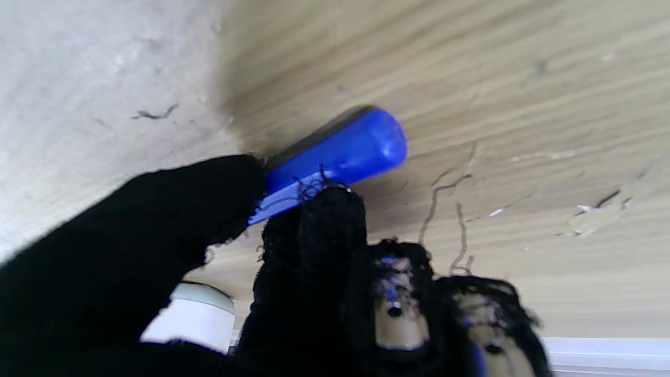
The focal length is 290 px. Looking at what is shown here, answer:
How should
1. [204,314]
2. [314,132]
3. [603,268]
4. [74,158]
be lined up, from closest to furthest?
[314,132] → [74,158] → [603,268] → [204,314]

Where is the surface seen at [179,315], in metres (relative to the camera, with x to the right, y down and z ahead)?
(-0.122, 0.095, 0.233)

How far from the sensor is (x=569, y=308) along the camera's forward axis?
21.7cm

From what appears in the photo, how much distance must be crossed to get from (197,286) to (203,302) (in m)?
0.016

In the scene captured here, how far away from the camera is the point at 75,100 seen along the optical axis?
0.076 metres

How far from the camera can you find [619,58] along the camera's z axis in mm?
53

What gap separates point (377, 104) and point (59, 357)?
77mm

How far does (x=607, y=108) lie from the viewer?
0.205ft

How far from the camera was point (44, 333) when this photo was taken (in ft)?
0.149

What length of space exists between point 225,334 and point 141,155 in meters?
0.205

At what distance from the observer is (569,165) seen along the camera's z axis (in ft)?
0.261

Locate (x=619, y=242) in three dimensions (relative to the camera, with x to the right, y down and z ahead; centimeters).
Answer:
(12.1, 1.8, 11.6)

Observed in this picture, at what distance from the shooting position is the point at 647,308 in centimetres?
20.2

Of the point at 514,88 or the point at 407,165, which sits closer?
the point at 514,88

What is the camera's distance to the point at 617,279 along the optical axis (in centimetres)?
15.5

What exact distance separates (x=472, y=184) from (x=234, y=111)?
7.5 centimetres

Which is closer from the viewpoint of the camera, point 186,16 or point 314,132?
point 186,16

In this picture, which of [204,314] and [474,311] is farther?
[204,314]

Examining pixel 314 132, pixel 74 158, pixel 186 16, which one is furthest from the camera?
pixel 74 158

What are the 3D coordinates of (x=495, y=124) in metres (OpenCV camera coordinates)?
(0.041, -0.018, 0.070)

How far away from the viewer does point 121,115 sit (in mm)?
80

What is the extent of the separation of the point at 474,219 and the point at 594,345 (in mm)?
347

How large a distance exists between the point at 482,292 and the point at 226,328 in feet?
0.780
